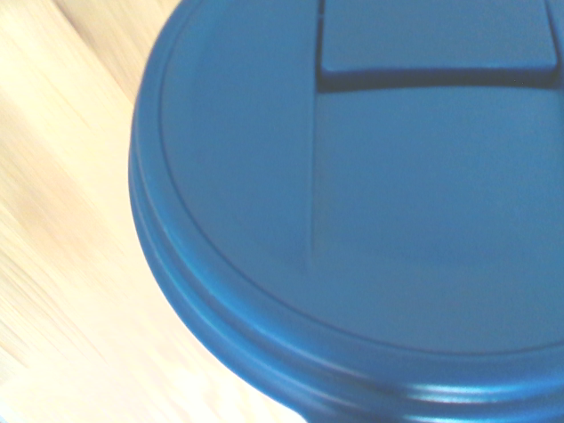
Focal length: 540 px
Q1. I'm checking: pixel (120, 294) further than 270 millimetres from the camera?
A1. yep

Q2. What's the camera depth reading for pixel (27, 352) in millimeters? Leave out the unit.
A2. 375

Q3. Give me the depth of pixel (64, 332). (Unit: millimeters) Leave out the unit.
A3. 375

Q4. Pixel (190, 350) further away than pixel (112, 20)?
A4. yep

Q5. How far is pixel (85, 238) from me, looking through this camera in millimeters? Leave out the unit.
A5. 355

